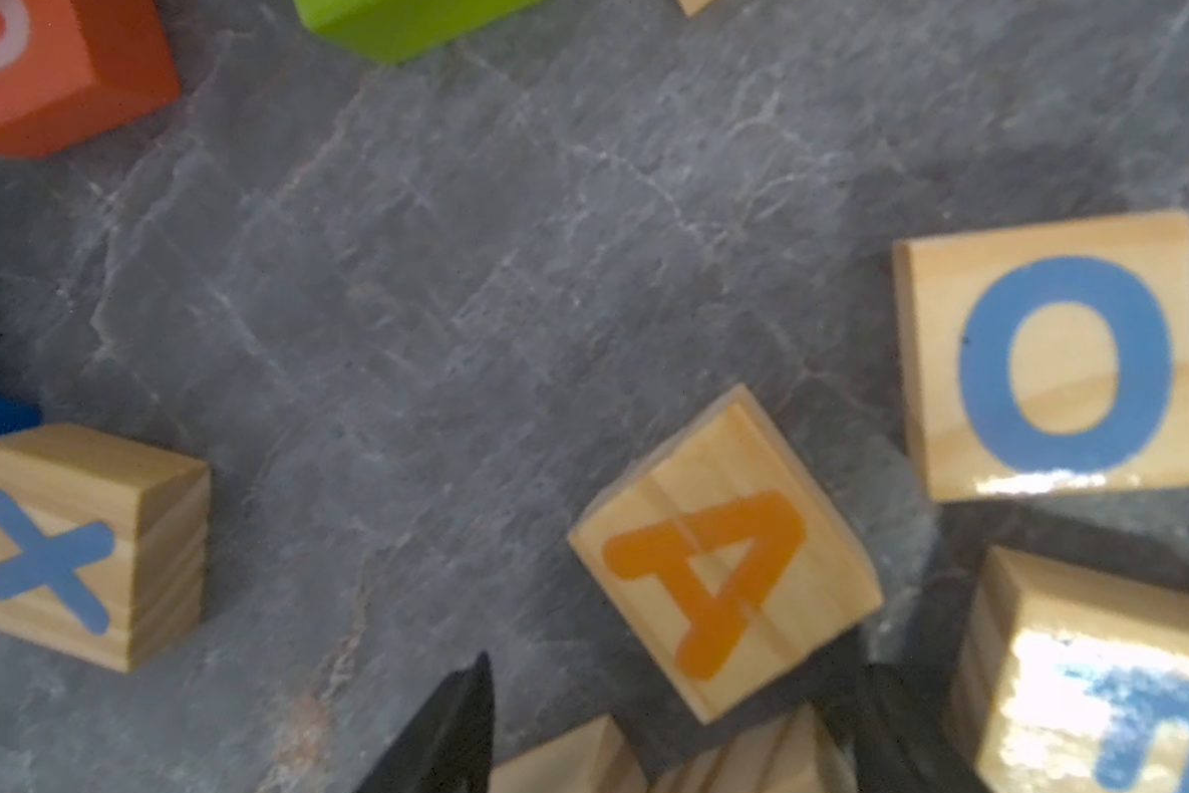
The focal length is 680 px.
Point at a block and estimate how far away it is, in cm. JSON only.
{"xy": [1052, 340], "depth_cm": 7.7}
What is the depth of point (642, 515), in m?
0.087
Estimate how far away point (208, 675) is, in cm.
12.0
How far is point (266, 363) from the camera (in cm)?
11.1
